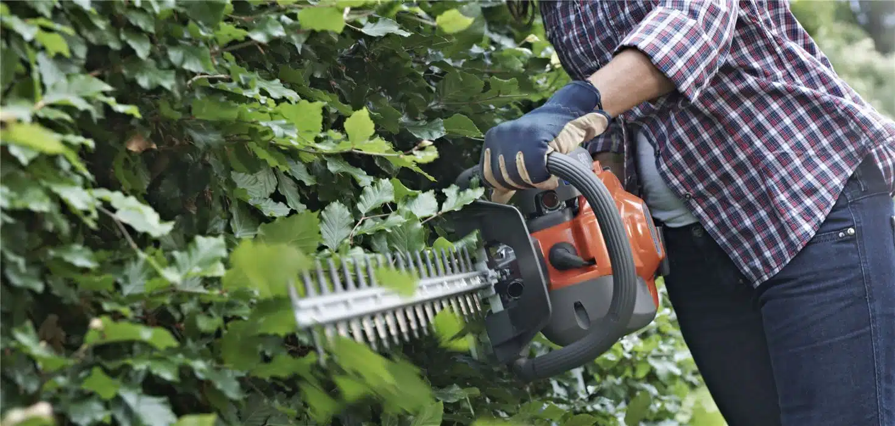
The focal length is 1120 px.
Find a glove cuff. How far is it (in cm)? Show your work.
Pixel: (578, 97)
Edge pixels: (550, 97), (601, 99)
Size in pixels = sqrt((601 - 550)^2 + (99 - 97)^2) = 51 px
True size: about 6.9 cm
Distance = focal length * true size / size in pixels = 1120 * 6.9 / 51 = 151.5 cm
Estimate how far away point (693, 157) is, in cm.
169.0
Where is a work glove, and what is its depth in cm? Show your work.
Pixel: (540, 140)
Edge pixels: (487, 182), (599, 94)
Size in pixels = sqrt((599 - 487)^2 + (182 - 94)^2) = 142 px
True size: about 19.1 cm
Distance = focal length * true size / size in pixels = 1120 * 19.1 / 142 = 150.6 cm
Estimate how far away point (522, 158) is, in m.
1.463
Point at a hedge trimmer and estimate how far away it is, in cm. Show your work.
Pixel: (510, 275)
Edge pixels: (295, 315), (663, 248)
Size in pixels = sqrt((663 - 295)^2 + (315 - 248)^2) = 374 px
True size: about 50.8 cm
Distance = focal length * true size / size in pixels = 1120 * 50.8 / 374 = 152.1 cm
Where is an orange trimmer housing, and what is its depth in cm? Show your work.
Pixel: (594, 263)
Edge pixels: (560, 344), (628, 193)
Size in pixels = sqrt((628 - 560)^2 + (344 - 193)^2) = 166 px
True size: about 23.0 cm
Distance = focal length * true size / size in pixels = 1120 * 23.0 / 166 = 155.2 cm
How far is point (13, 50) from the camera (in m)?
1.098
